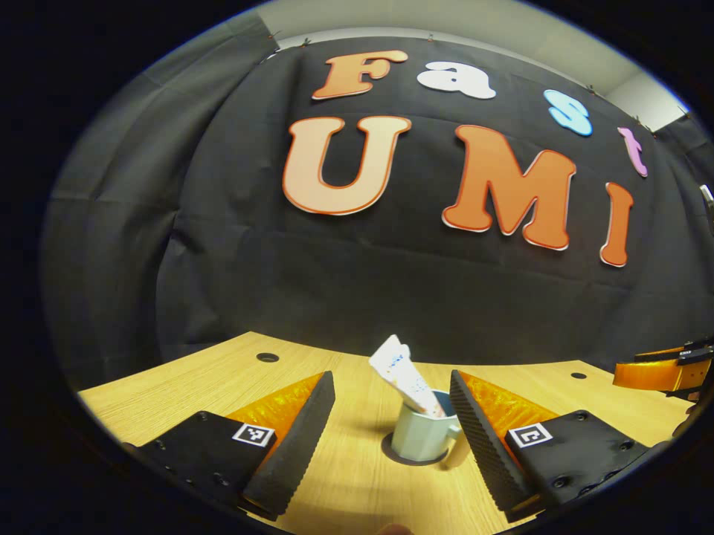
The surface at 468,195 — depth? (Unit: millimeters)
approx. 476 millimeters
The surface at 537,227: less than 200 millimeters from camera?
nope
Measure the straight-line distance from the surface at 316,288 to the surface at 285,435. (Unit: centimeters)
approx. 51.9 centimeters
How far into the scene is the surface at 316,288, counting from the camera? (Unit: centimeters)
approx. 58.4 centimeters
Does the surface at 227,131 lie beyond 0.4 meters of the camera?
yep
